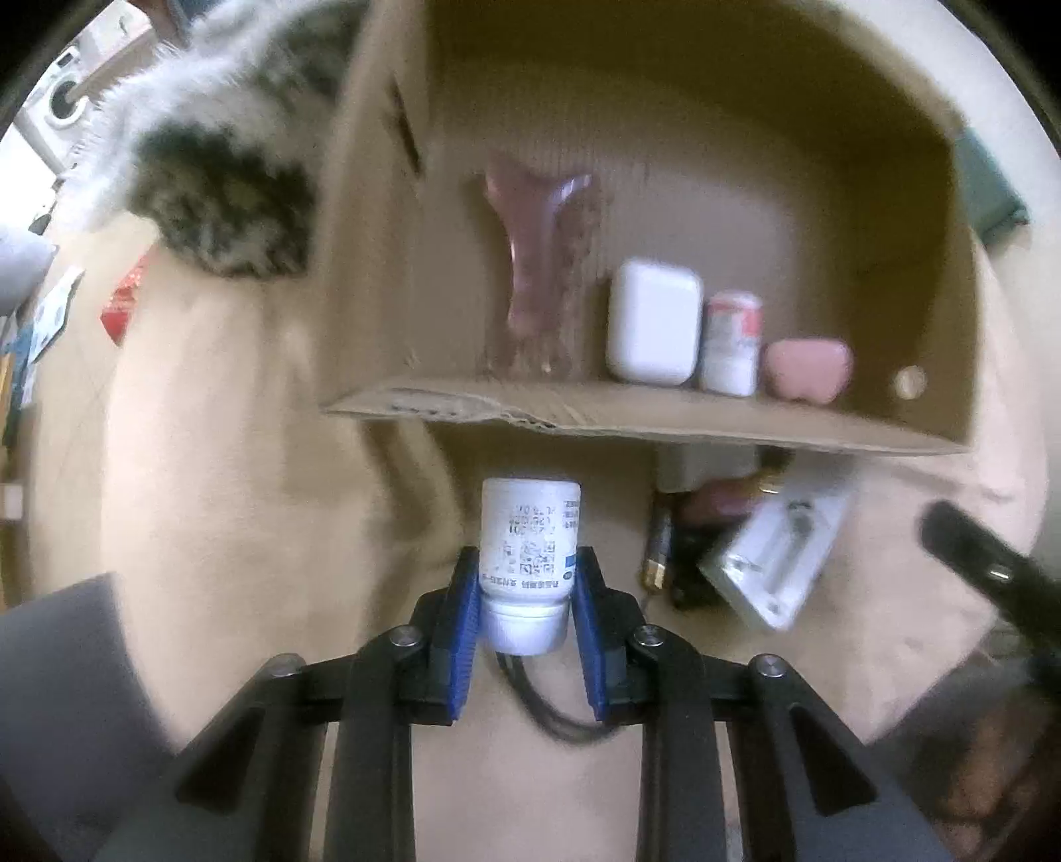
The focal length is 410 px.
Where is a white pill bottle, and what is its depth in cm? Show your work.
Location: (528, 540)
Endpoints: (479, 565), (575, 569)
Apparent span = sqrt((575 - 479)**2 + (569 - 565)**2) = 96 px
True span ~ 2.5 cm
Depth = focal length * true span / apparent span = 410 * 2.5 / 96 = 10.7 cm
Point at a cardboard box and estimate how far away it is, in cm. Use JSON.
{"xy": [760, 144], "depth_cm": 15.7}
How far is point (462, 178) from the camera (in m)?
0.151
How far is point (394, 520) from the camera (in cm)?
15.4
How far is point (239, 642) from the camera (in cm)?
13.4
